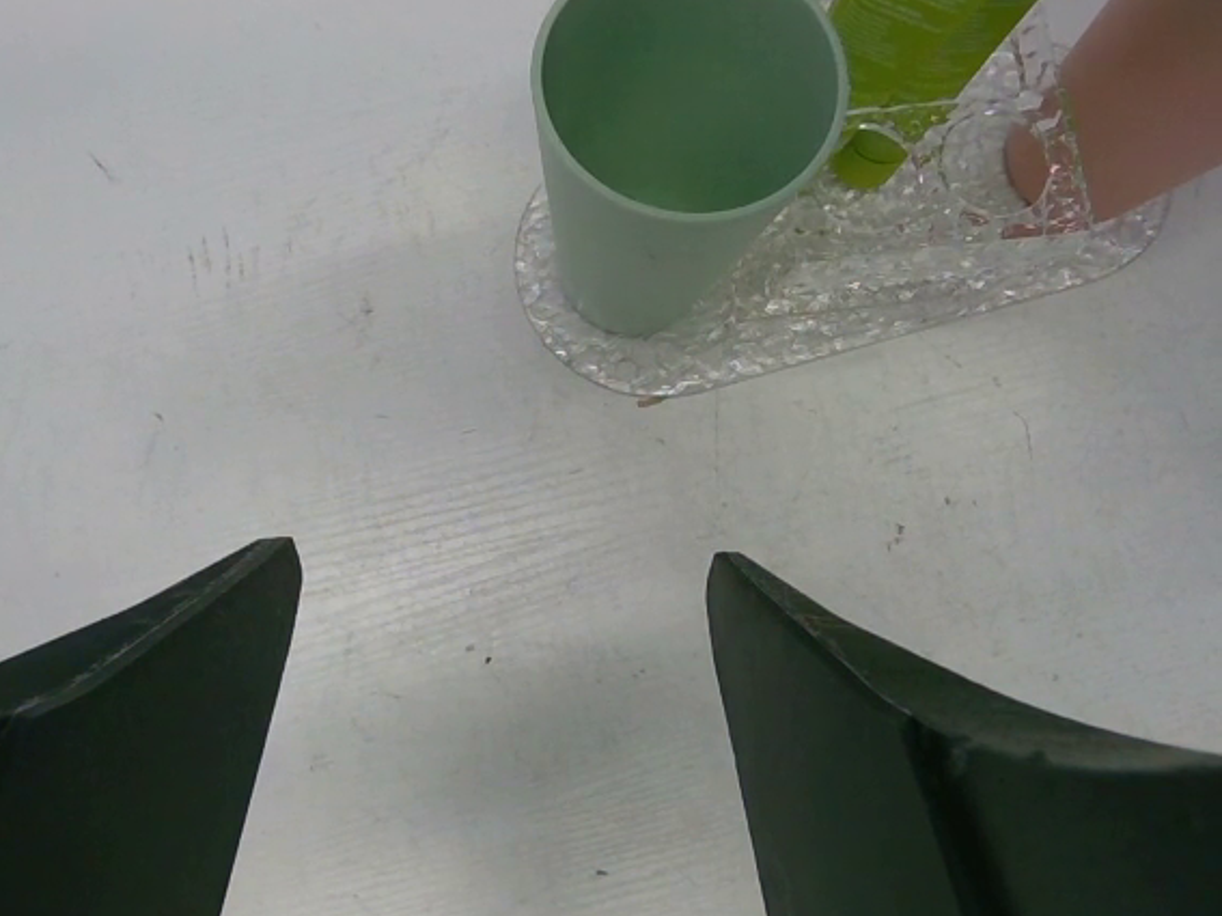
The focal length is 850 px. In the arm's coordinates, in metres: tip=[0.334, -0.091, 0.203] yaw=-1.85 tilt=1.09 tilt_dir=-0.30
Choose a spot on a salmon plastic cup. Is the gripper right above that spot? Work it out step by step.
Salmon plastic cup: at (1136, 93)
Where the gripper would land: (508, 611)
Offset right in the image ≈ 0.214 m
Offset up in the image ≈ 0.172 m
Image right, in the arm's axes = (cos(yaw), sin(yaw)) = (cos(-1.85), sin(-1.85)) = (-0.276, -0.961)
Image up, in the arm's axes = (-sin(yaw), cos(yaw)) = (0.961, -0.276)
Move = offset right × image right + offset up × image up = 0.214 × (-0.276, -0.961) + 0.172 × (0.961, -0.276) = (0.106, -0.253) m
Target = tip + move = (0.334, -0.091) + (0.106, -0.253) = (0.440, -0.344) m
Distance to move = √(0.106² + (-0.253)²) = 0.274 m
Lined up (within 0.02 m)? 0.274 ≥ 0.02, so no
